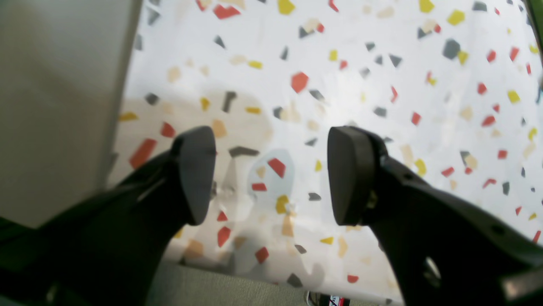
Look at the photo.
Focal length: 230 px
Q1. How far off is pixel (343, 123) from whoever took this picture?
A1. Approximately 16 centimetres

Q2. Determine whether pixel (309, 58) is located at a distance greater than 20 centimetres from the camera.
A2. Nope

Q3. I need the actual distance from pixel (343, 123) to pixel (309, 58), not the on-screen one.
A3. Approximately 5 centimetres

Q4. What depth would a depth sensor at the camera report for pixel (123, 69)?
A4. Approximately 15 centimetres

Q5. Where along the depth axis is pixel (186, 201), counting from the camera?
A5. Approximately 8 centimetres

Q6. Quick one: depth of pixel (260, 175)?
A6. Approximately 16 centimetres

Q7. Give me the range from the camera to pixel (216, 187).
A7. Approximately 15 centimetres

